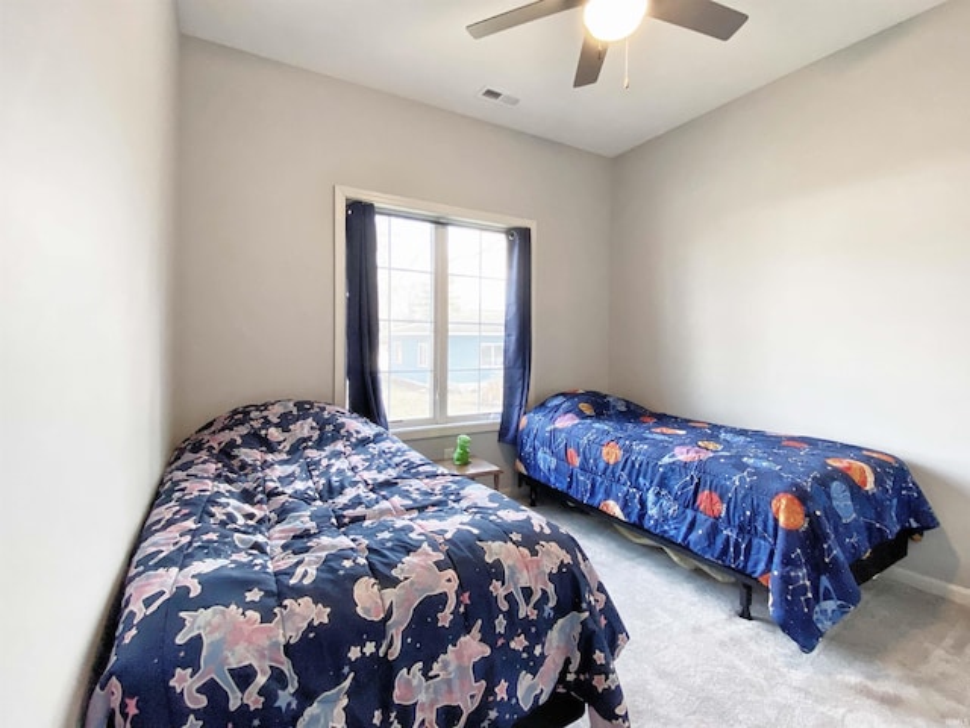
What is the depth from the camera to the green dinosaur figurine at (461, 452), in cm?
308.0
